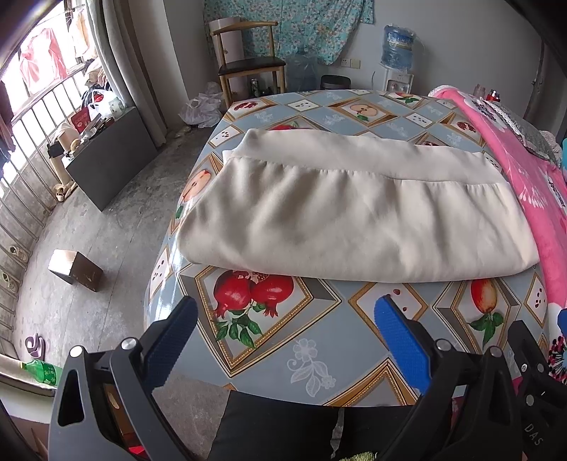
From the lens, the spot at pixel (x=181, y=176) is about 1.09 m away.
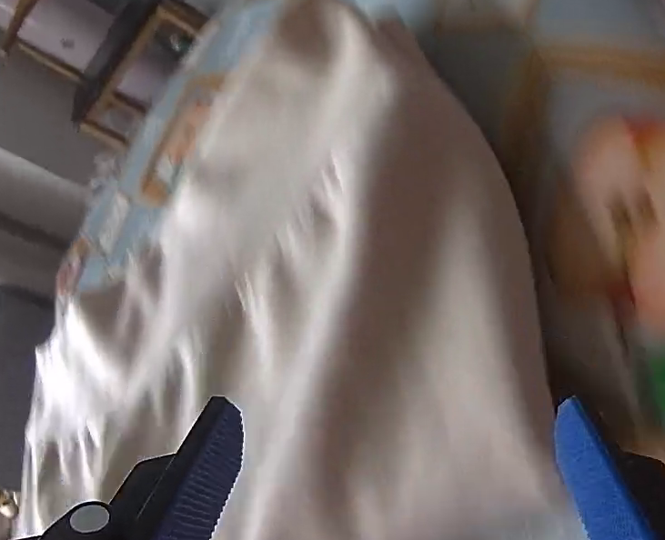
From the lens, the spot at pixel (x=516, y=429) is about 0.15 m away.
